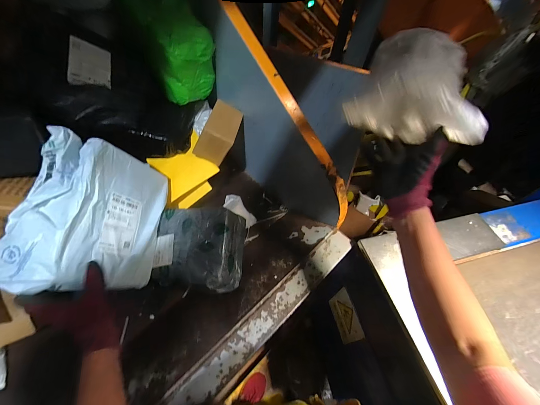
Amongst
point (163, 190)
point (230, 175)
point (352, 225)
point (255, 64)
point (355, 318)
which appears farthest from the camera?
point (352, 225)

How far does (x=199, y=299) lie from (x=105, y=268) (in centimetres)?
22.3

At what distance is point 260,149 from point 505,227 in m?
0.754

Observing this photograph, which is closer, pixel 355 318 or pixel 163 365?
pixel 163 365

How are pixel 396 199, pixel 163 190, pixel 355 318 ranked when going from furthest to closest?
pixel 355 318 > pixel 163 190 > pixel 396 199

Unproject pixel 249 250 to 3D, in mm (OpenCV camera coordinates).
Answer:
(-60, 143, 683)

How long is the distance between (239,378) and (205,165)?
99.5 centimetres

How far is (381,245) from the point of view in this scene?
59.4 cm

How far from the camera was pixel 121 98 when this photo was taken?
0.537 m

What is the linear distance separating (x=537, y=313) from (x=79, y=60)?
1.192 metres

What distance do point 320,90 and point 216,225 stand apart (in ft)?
3.668

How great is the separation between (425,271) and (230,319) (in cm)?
39.8

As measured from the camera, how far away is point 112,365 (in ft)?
1.172

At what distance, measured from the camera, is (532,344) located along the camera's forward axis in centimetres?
50.5

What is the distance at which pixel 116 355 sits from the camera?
0.369 m

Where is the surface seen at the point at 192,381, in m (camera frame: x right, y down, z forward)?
(-0.149, 0.342, 0.443)

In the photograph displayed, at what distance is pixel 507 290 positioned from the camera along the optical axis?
0.556m

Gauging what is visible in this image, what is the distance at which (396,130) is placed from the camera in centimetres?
45.5

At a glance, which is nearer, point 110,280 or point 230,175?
point 110,280

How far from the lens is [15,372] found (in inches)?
20.33

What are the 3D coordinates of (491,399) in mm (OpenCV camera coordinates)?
(222, 197, 232)

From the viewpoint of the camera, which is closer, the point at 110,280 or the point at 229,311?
the point at 110,280

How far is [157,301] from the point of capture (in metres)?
0.606
